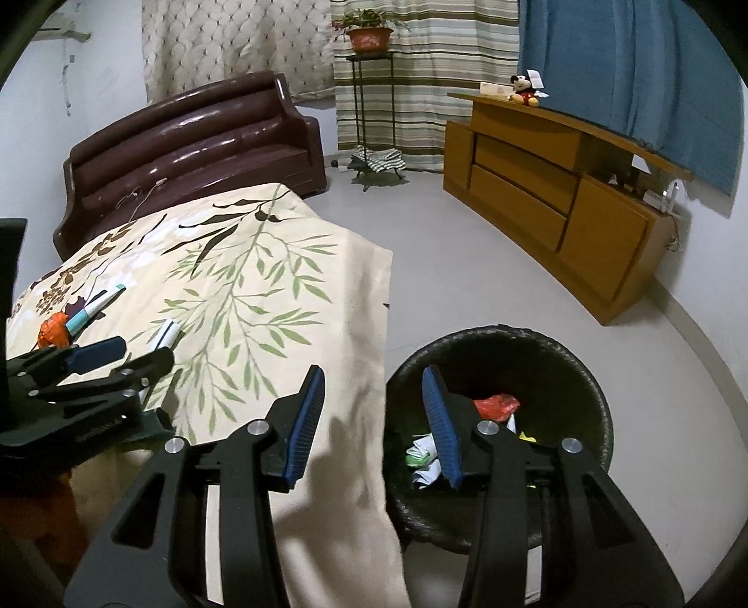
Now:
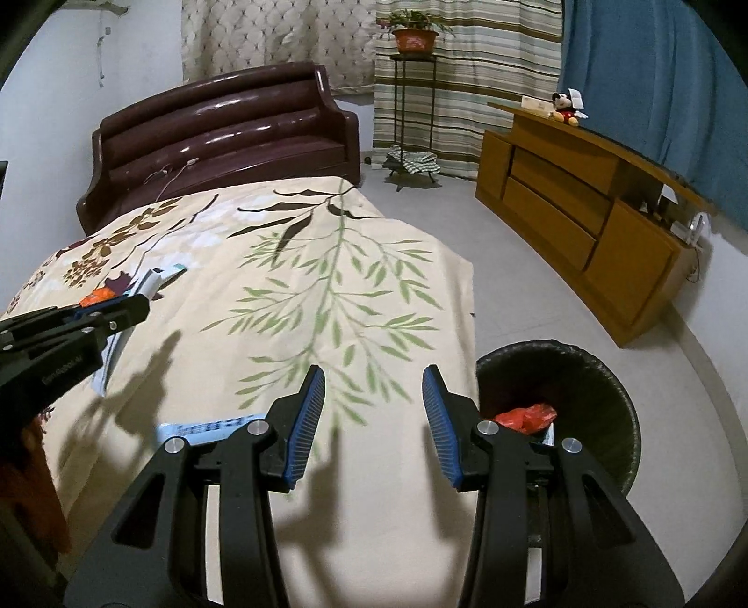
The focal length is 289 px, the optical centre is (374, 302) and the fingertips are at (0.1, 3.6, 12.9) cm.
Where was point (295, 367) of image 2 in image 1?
[191, 368]
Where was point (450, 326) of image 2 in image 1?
[338, 319]
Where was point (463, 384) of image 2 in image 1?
[344, 379]
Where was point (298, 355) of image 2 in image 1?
[193, 357]
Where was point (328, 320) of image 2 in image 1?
[222, 323]
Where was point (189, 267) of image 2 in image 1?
[128, 286]
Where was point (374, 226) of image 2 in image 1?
[288, 227]
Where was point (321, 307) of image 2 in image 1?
[219, 311]
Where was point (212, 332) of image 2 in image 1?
[136, 342]
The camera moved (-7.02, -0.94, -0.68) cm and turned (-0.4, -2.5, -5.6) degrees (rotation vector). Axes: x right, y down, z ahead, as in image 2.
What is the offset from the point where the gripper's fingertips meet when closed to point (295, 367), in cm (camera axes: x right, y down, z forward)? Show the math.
In image 1: (191, 368)
Lens distortion: too large to triangulate
Depth ≈ 17.3 cm
Right of the camera ≈ -4.9 cm
Down from the camera ≈ 4.1 cm
Offset = (right, down, depth) - fingertips = (-4.9, 4.1, 17.3) - (0.1, 3.6, 12.9) = (-5.0, 0.5, 4.4) cm
Is that point where the fingertips would close? no
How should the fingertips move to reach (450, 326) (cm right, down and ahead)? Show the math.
In image 1: (338, 319)
Lens distortion: small
Corrected for the turn = (338, 319) rotated by (0.4, 2.5, 5.6) degrees = (349, 314)
Disparity in x = 349 - 450 = -101 px
Pixels from centre = 349 - 374 = -25 px
Depth = (focal length * move right - pixels from centre * move ahead) / disparity = (289 * (-7.02) - (-25) * (-0.68)) / (-101) = (-2028.78 - 17) / (-101) = -2045.78 / (-101) = 20.3 cm
Right of the camera ≈ 5.5 cm
Down from the camera ≈ 1.8 cm
Offset = (right, down, depth) - fingertips = (5.5, 1.8, 20.3) - (0.1, 3.6, 12.9) = (5.4, -1.8, 7.4) cm
Is that point where the fingertips would close? no
